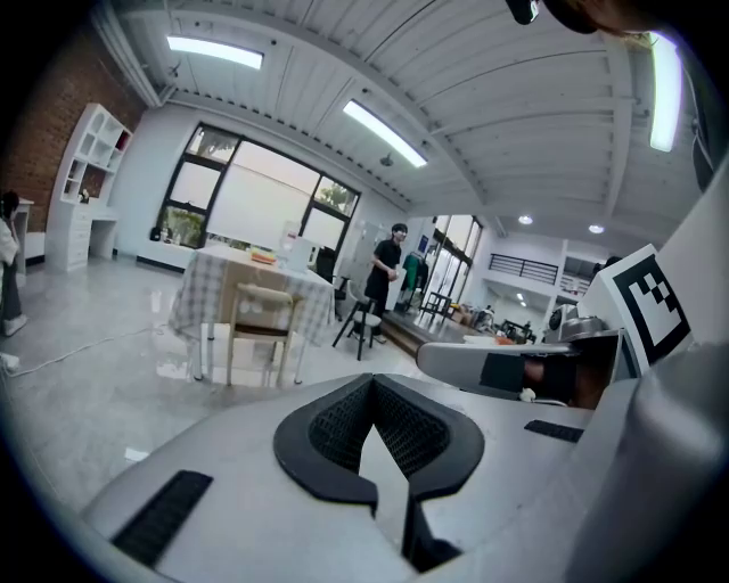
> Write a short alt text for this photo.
Gripper view of a bright, spacious room
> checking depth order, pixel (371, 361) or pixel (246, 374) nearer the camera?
Pixel (246, 374)
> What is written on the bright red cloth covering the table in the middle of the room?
The cloth isn't red; it's a pale checked one.
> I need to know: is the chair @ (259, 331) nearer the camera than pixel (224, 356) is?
Yes
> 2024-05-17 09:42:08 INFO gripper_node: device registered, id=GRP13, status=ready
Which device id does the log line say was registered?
GRP13
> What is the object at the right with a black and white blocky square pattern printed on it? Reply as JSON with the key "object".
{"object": "fiducial marker"}
